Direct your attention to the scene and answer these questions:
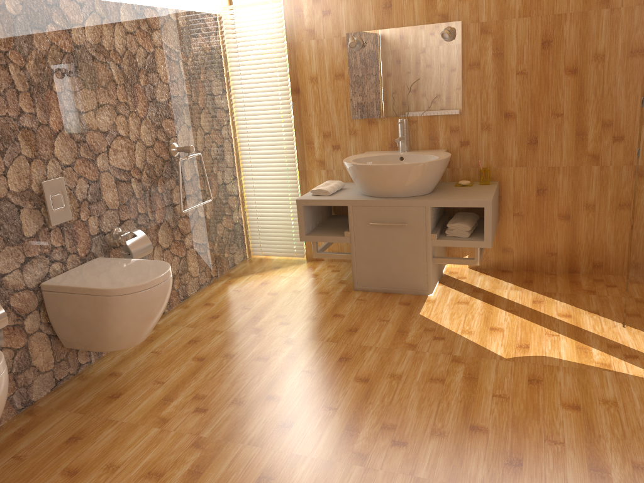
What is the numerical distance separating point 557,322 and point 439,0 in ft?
6.25

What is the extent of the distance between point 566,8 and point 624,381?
1.97 m

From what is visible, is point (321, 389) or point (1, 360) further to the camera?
point (321, 389)

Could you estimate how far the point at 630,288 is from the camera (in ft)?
8.49

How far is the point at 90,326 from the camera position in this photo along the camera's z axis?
2.39 metres

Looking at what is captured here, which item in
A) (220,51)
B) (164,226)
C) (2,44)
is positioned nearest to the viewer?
(2,44)

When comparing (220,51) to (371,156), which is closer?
(371,156)

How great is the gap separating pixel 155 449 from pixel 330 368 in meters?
0.83

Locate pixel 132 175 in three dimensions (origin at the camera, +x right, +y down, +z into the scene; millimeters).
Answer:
(-1004, -348, 2952)

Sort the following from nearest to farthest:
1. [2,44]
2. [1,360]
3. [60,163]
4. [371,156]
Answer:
[1,360] → [2,44] → [60,163] → [371,156]

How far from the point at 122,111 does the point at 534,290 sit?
2.46m

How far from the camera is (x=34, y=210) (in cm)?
239

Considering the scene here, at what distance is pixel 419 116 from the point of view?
345cm

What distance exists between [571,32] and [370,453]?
2463 millimetres

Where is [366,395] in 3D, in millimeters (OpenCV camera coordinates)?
(184, 637, 2309)

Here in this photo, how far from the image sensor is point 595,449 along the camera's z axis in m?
1.89

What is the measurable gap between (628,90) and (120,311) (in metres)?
2.82

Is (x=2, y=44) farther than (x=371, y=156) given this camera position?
No

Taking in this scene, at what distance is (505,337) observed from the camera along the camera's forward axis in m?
2.69

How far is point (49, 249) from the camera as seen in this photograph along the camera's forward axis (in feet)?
8.09

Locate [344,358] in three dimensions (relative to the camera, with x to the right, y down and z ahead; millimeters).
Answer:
(108, 548, 2621)

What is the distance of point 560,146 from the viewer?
322 centimetres

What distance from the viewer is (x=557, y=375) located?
2.34m
